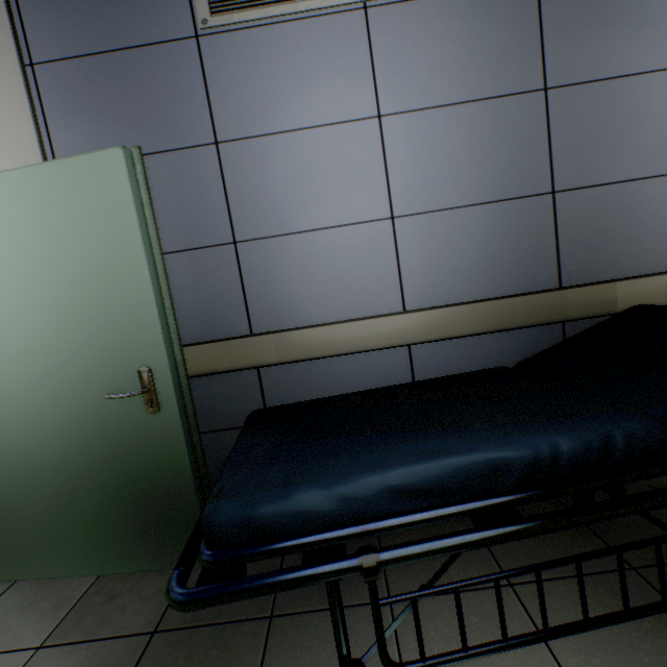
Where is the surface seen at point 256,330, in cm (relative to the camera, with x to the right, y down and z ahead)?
(-41, -1, 176)

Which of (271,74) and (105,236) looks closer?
(105,236)

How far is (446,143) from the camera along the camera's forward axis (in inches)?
65.0

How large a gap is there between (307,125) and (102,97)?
1012 millimetres

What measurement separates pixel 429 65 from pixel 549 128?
67 centimetres

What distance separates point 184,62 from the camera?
1612 mm

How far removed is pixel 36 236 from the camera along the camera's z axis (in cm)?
153

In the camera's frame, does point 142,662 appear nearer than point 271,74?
Yes

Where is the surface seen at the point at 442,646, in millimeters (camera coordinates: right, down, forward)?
(386, 1111, 1183)

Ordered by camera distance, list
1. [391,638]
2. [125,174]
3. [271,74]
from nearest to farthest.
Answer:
[391,638] → [125,174] → [271,74]

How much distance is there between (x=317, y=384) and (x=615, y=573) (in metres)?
1.48

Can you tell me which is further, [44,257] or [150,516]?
[150,516]

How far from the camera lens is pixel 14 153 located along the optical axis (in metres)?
1.63

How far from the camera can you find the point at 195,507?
5.37ft

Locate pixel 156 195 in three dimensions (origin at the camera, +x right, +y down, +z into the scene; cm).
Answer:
(-89, -70, 168)

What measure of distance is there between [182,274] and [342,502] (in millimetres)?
1414

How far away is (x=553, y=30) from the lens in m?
1.59

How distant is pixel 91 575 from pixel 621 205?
3370 millimetres

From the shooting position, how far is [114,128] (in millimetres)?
1648

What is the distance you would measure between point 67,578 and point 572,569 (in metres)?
2.49

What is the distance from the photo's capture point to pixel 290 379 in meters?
1.79

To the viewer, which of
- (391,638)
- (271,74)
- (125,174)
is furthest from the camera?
(271,74)

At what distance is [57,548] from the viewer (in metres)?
1.74
